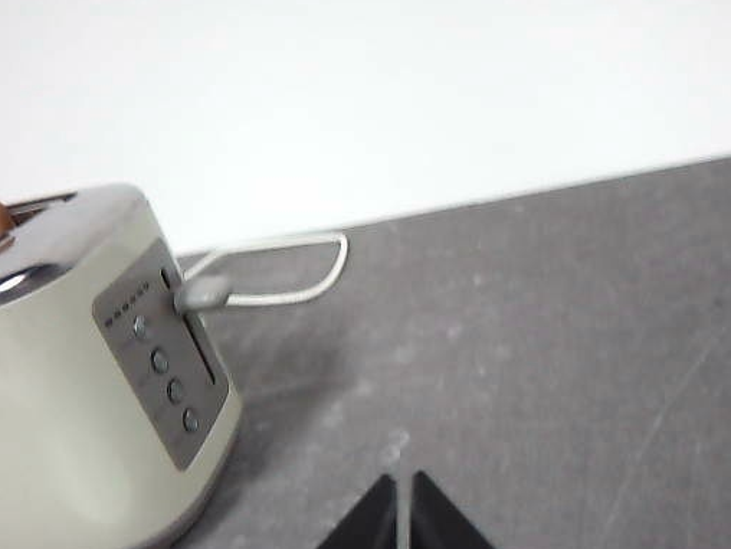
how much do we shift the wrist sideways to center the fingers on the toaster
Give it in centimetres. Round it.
Left: 15 cm.

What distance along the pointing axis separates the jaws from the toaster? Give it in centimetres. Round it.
Around 17 cm.

